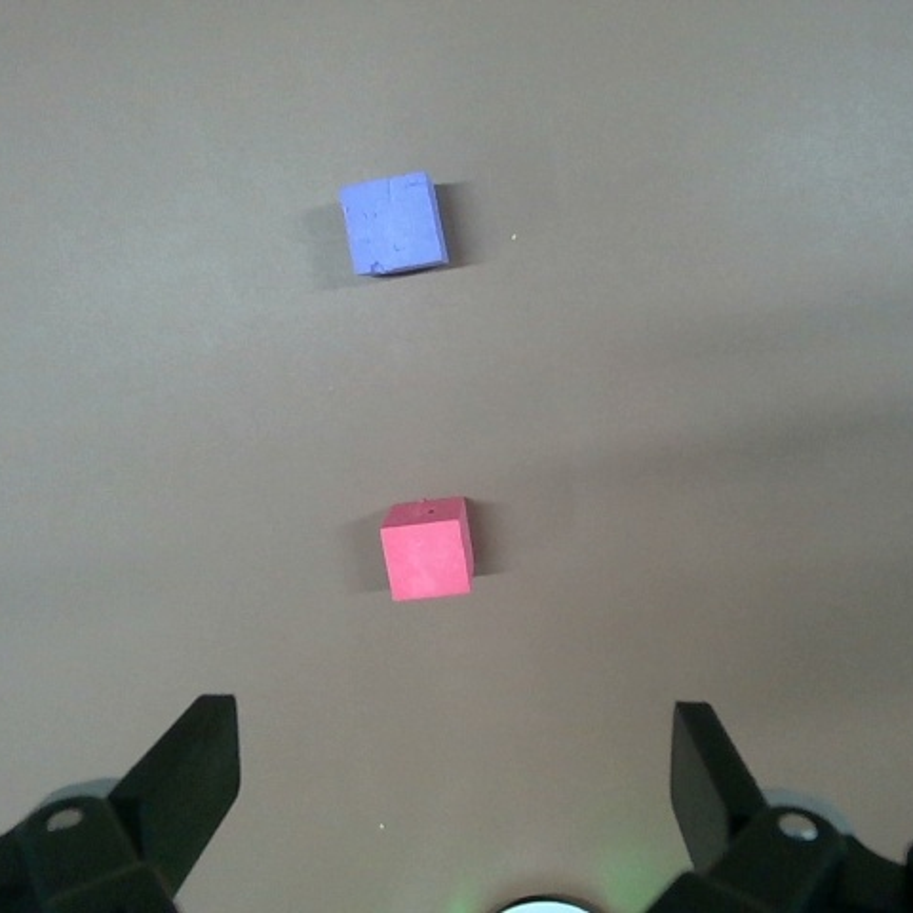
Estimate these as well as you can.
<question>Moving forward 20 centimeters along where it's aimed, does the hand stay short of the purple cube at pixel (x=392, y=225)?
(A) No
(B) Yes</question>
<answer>(B)</answer>
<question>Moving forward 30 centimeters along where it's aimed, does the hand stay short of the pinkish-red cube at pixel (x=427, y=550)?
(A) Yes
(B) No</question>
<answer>(A)</answer>
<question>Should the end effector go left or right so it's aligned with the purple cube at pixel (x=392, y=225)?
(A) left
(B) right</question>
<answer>(A)</answer>
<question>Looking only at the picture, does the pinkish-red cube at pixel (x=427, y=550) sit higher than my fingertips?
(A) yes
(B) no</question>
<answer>(A)</answer>
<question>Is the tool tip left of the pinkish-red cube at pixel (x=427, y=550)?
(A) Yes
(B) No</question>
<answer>(B)</answer>
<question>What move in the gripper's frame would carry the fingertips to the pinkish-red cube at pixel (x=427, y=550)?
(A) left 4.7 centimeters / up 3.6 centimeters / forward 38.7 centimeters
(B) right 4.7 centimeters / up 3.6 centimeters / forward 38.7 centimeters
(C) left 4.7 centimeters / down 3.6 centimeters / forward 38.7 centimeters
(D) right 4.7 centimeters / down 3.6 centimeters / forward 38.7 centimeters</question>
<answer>(C)</answer>
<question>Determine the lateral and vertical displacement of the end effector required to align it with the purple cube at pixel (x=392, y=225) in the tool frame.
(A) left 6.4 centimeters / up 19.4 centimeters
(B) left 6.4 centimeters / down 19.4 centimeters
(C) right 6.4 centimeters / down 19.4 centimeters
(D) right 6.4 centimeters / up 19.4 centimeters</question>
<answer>(A)</answer>
